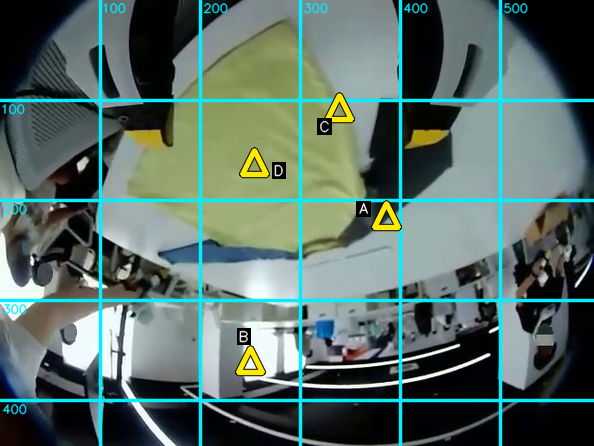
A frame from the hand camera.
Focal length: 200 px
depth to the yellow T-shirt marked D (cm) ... 25.1
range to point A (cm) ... 35.6
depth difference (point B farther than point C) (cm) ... 429.1
